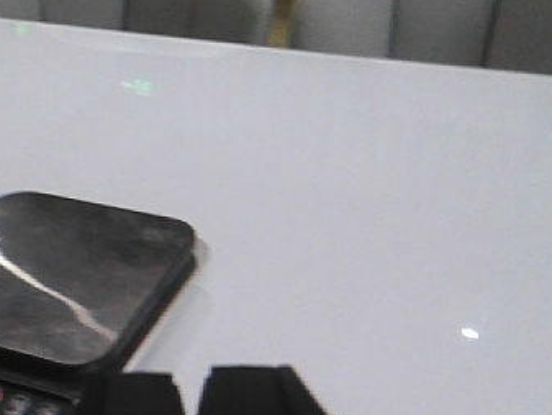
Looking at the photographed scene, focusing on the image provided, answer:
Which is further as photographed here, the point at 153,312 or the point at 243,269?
the point at 243,269

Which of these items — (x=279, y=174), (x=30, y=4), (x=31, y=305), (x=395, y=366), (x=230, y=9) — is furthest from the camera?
(x=30, y=4)

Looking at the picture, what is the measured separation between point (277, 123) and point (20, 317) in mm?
369

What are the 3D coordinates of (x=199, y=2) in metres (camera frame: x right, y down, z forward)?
(-0.110, -0.294, 1.156)

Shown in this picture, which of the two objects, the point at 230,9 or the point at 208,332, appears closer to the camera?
the point at 208,332

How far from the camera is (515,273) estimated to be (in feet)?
1.707

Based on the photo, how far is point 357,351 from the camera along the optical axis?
0.443 meters

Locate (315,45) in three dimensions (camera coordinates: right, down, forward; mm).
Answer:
(51, -217, 1096)

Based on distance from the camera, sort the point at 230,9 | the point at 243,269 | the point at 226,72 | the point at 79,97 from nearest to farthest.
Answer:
the point at 243,269 → the point at 79,97 → the point at 226,72 → the point at 230,9

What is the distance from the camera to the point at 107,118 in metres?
0.708

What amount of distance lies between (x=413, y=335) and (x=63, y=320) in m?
0.194

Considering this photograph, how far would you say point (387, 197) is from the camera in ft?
1.962

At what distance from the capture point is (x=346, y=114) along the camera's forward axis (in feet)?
2.411

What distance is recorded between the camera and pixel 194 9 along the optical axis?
3.834ft

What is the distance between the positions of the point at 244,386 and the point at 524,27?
107.5 cm

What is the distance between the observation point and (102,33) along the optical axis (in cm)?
92.4

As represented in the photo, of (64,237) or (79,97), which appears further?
(79,97)

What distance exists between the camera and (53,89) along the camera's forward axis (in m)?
0.764

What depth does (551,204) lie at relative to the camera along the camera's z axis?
0.602 m

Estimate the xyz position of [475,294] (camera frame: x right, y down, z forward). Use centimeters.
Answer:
(11.7, 5.1, 49.8)

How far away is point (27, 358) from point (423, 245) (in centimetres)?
28.0

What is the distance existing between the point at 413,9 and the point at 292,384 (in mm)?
1069

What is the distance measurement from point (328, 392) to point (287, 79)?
1.491 ft
